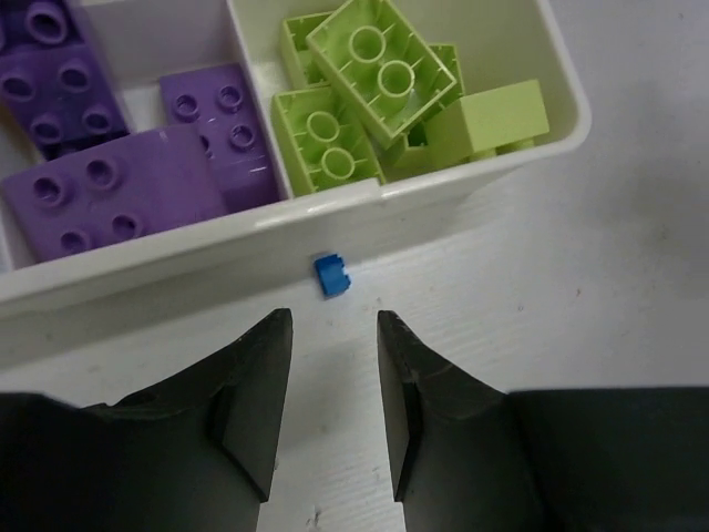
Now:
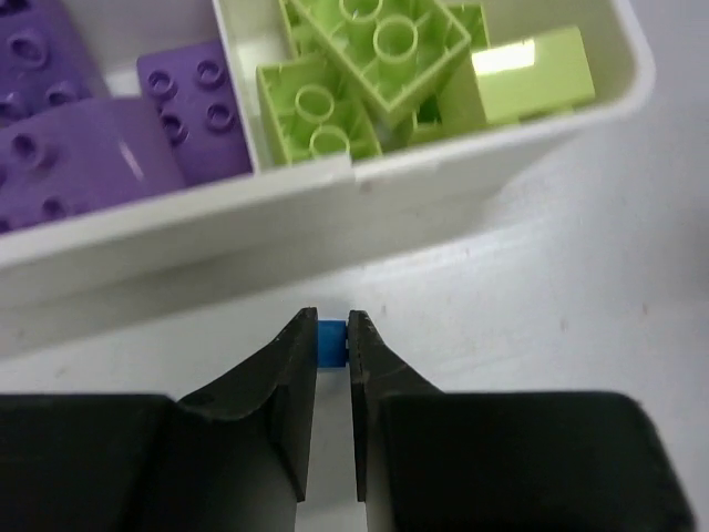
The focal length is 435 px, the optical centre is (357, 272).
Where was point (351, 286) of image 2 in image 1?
[351, 281]
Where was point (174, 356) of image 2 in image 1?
[199, 348]
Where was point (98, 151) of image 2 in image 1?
[158, 174]
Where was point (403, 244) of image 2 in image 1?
[392, 244]
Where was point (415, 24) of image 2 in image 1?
[411, 66]
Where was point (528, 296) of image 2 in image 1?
[493, 285]
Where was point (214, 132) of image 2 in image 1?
[237, 151]
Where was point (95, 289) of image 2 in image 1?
[120, 291]
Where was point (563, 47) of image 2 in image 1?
[527, 96]
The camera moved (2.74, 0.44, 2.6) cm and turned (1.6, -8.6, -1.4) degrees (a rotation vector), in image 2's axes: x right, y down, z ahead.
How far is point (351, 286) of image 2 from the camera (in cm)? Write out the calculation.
Match in image 1: (351, 281)
Lens distortion: small
Without the rotation = (351, 281) rotated by (-1.6, 8.6, 1.4) degrees = (416, 294)
Disparity in x = 416 - 351 = 65 px
Pixels from centre = 416 - 357 = 59 px
Depth = (focal length * move right - pixels from centre * move ahead) / disparity = (435 * 2.74 - 59 * 2.6) / 65 = (1191.9 - 153.4) / 65 = 1038.5 / 65 = 16.0 cm
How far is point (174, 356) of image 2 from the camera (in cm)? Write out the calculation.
Match in image 1: (199, 348)
Lens distortion: small
Without the rotation = (199, 348) rotated by (-1.6, 8.6, 1.4) degrees = (267, 354)
Disparity in x = 267 - 174 = 93 px
Pixels from centre = 267 - 357 = -90 px
Depth = (focal length * move right - pixels from centre * move ahead) / disparity = (435 * 2.74 - (-90) * 2.6) / 93 = (1191.9 - (-234)) / 93 = 1425.9 / 93 = 15.3 cm
